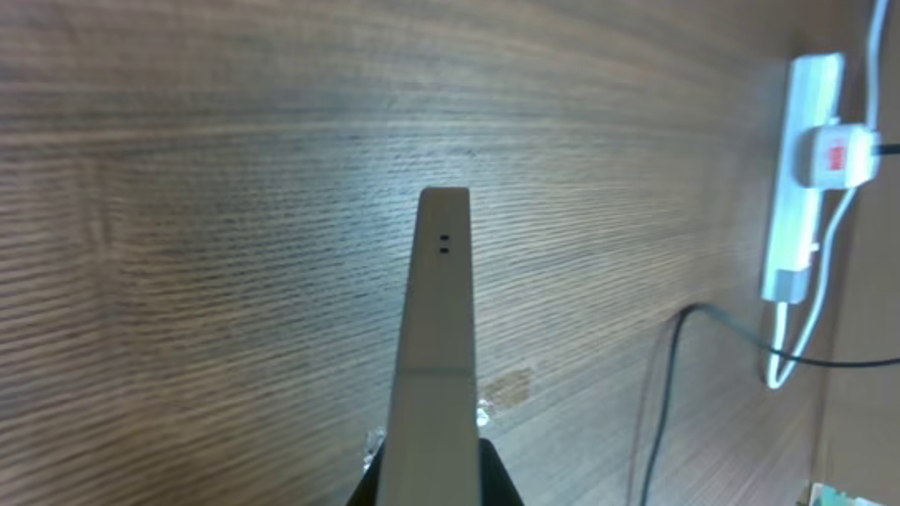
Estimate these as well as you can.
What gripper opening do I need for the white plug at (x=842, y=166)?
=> 5.1 cm
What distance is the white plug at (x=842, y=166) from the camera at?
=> 40.0 cm
